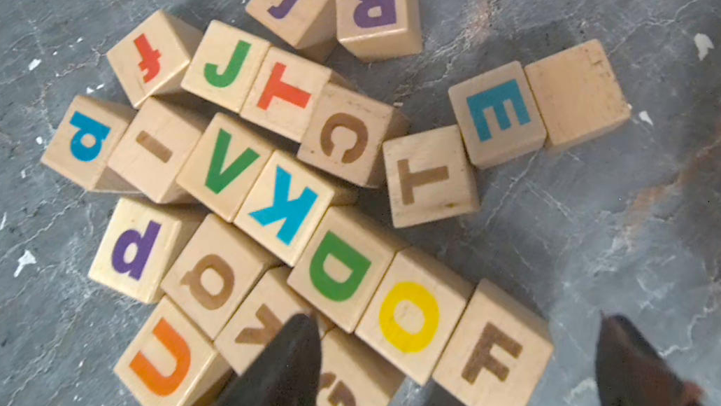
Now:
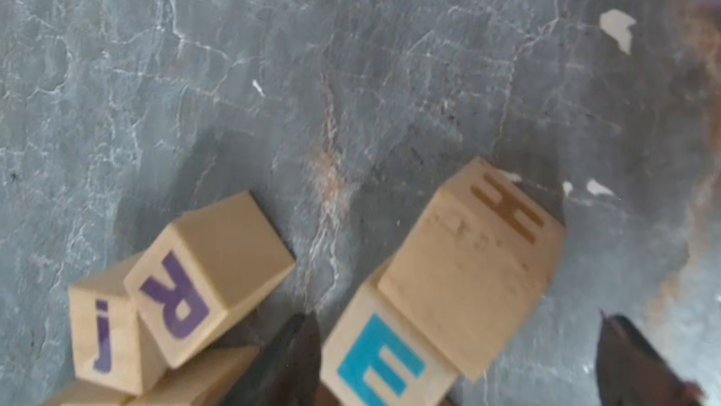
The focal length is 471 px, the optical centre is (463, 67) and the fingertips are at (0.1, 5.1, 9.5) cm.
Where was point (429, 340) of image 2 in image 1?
[540, 110]
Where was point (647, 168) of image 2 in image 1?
[679, 122]
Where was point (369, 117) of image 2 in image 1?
[530, 2]
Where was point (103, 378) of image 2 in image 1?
[269, 20]
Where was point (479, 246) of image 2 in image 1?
[602, 76]
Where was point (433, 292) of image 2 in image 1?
[560, 86]
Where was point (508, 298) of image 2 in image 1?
[603, 110]
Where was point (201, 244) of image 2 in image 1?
out of view
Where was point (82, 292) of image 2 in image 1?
out of view
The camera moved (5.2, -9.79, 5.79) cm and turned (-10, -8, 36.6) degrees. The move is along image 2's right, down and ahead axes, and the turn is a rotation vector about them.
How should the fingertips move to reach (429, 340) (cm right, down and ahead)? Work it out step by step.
Same point in image 1: (540, 110)
Lens distortion: small
Without the rotation = (540, 110) rotated by (10, 8, -36.6) degrees = (591, -45)
Parallax in y = -45 − 340 = -385 px
Pixels from centre = -45 − 67 = -112 px
Depth = (focal length × move down − pixels from centre × move ahead) / parallax = (471 × (-9.79) − (-112) × 5.79) / (-385) = (-4611.09 − (-648.48)) / (-385) = -3962.61 / (-385) = 10.3 cm
Right of the camera ≈ -0.8 cm
Down from the camera ≈ 5.6 cm
From the fingertips = (right, down, depth) − fingertips = (-0.8, 5.6, 10.3) − (0.1, 5.1, 9.5) = (-0.9, 0.5, 0.8) cm
Would closing now pinch that exact spot? yes
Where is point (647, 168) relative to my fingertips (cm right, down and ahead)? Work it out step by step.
Same point in image 1: (679, 122)
Lens distortion: small
Without the rotation = (679, 122) rotated by (10, 8, -36.6) degrees = (728, -130)
Parallax in y = -130 − 168 = -298 px
Pixels from centre = -130 − 67 = -197 px
Depth = (focal length × move down − pixels from centre × move ahead) / parallax = (471 × (-9.79) − (-197) × 5.79) / (-298) = (-4611.09 − (-1140.63)) / (-298) = -3470.46 / (-298) = 11.6 cm
Right of the camera ≈ 4.6 cm
Down from the camera ≈ 2.3 cm
From the fingertips = (right, down, depth) − fingertips = (4.6, 2.3, 11.6) − (0.1, 5.1, 9.5) = (4.5, -2.8, 2.1) cm
Would closing now pinch that exact spot? no
